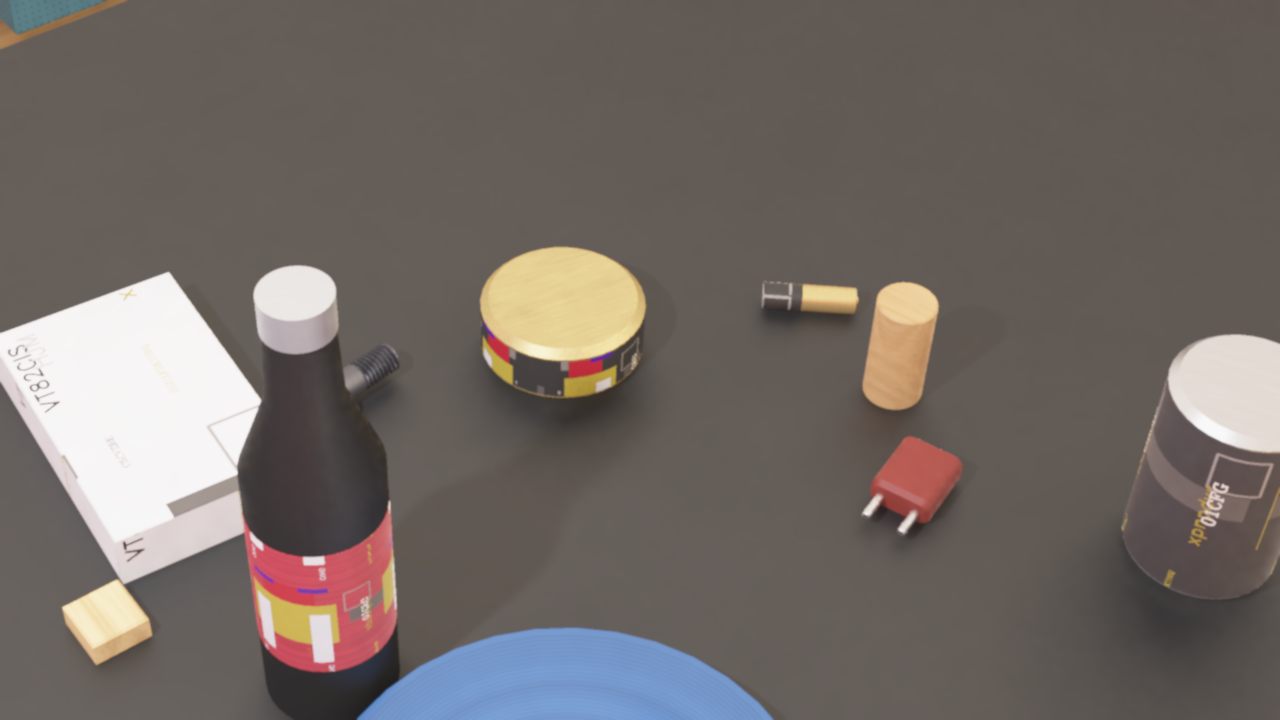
Q1. How far into the scene is the bottle at x=316, y=513, counting from the camera?
A) 0.406 m
B) 0.807 m
A1. B

Q2. The box at x=136, y=420 — depth?
A) 0.520 m
B) 0.989 m
A2. B

Q3. 2 m: is pixel x=587, y=104 farther than that from the camera?
A) No
B) Yes
A3. A

Q4. Tell me the distance between the camera and the can at x=562, y=322.
A) 0.495 m
B) 1.045 m
A4. B

Q5. Depth check: which is nearer the camera, pixel x=61, y=35 or pixel x=56, y=627?
A) pixel x=56, y=627
B) pixel x=61, y=35
A5. A

Q6. How far away does pixel x=1243, y=643 sit from the point where this was shot?
A) 0.960 m
B) 1.801 m
C) 3.379 m
D) 0.511 m
A6. A

